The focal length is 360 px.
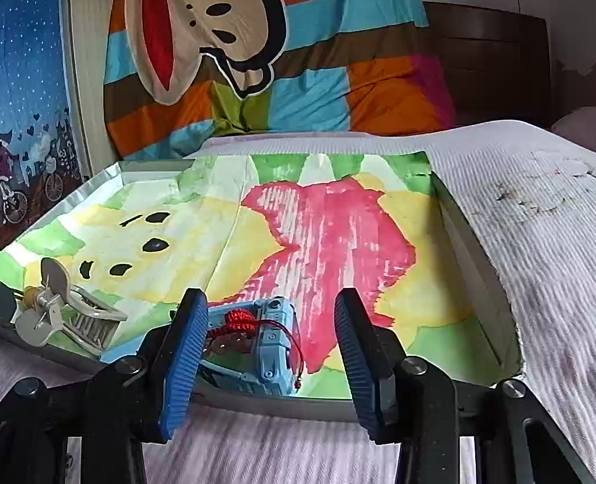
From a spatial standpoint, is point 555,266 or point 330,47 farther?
point 330,47

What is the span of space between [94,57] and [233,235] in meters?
1.240

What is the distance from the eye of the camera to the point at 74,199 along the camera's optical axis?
29.5 cm

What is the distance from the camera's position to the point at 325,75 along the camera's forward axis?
1.151 m

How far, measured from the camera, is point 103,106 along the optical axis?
1155mm

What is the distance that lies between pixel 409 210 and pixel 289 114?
0.909 meters

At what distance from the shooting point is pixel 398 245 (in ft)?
0.906

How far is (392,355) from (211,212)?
262 millimetres

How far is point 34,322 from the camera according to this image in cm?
15.1

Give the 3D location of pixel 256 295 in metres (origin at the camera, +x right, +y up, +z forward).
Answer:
(-0.027, -0.036, 0.233)

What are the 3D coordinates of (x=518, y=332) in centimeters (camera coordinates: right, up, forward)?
(11.6, -5.0, 15.5)

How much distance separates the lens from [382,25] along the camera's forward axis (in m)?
1.137

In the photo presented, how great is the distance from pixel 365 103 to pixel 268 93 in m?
0.343

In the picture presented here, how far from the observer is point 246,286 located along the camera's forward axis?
242mm

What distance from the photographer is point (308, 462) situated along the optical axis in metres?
0.134

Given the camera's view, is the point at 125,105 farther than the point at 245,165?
Yes

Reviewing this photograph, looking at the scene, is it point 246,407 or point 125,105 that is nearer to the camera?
point 246,407
